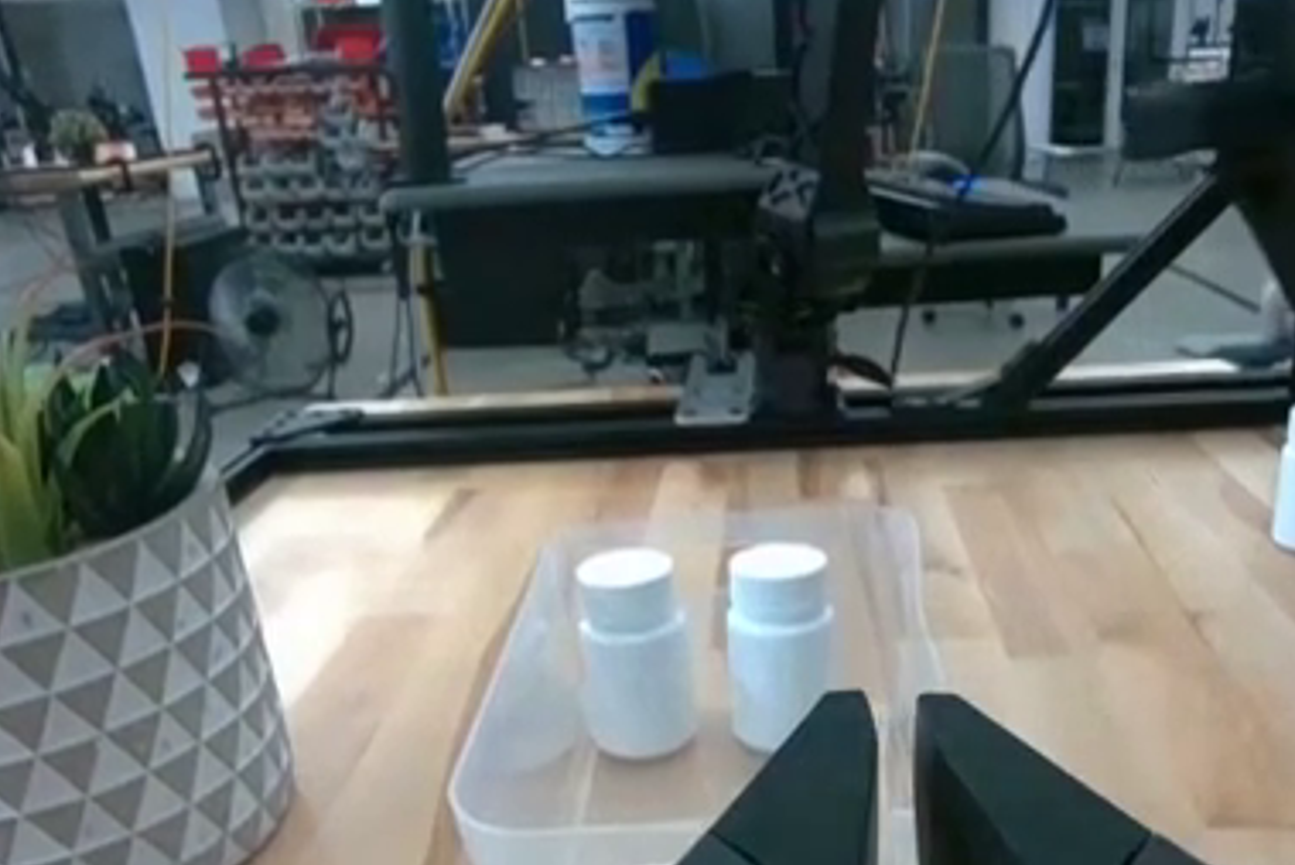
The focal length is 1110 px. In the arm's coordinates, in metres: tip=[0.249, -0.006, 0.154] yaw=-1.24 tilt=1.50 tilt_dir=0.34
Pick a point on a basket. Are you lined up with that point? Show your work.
Basket: pixel (514, 781)
Where the gripper would land if lowered vertically: below the image
Error right in the image ~ -0.106 m
Error up in the image ~ 0.200 m
Image right, in the arm's axes = (cos(yaw), sin(yaw)) = (cos(-1.24), sin(-1.24)) = (0.325, -0.946)
Image up, in the arm's axes = (-sin(yaw), cos(yaw)) = (0.946, 0.325)
Move = error right * image right + error up * image up = -0.106 * (0.325, -0.946) + 0.200 * (0.946, 0.325) = (0.155, 0.165) m
Goal = tip + move = (0.249, -0.006) + (0.155, 0.165) = (0.404, 0.159) m
Distance to move = sqrt(0.155**2 + 0.165**2) = 0.226 m
Lined up (within 0.02 m)? 0.226 >= 0.02, so no
